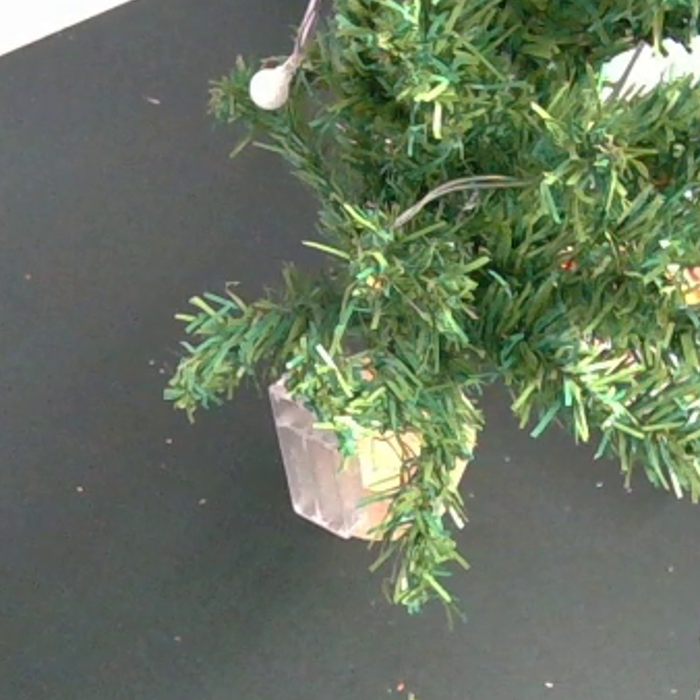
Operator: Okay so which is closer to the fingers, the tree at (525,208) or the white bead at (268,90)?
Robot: The tree.
